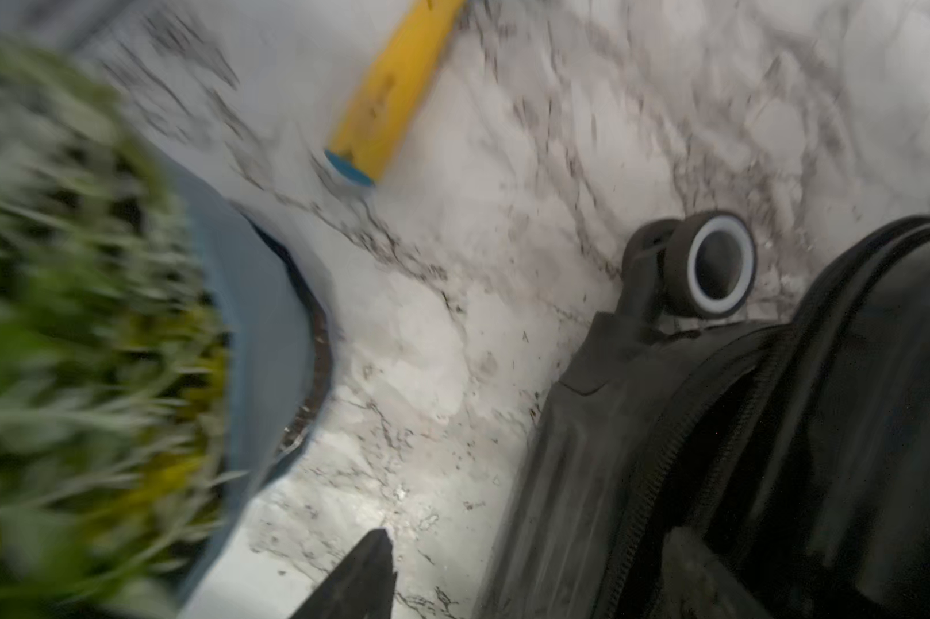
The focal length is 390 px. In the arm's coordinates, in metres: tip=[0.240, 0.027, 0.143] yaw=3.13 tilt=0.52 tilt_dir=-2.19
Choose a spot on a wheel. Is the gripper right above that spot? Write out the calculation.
Wheel: at (709, 267)
Where the gripper would land: (450, 409)
Error right in the image ≈ 0.135 m
Error up in the image ≈ 0.074 m
Image right, in the arm's axes = (cos(yaw), sin(yaw)) = (cos(3.13), sin(3.13)) = (-1.000, 0.012)
Image up, in the arm's axes = (-sin(yaw), cos(yaw)) = (-0.012, -1.000)
Move = error right · image right + error up · image up = 0.135 · (-1.000, 0.012) + 0.074 · (-0.012, -1.000) = (-0.136, -0.072) m
New position = tip + move = (0.240, 0.027) + (-0.136, -0.072) = (0.104, -0.045) m
Length of the move = √((-0.136)² + (-0.072)²) = 0.154 m
Lined up (within 0.02 m)? 0.154 ≥ 0.02, so no
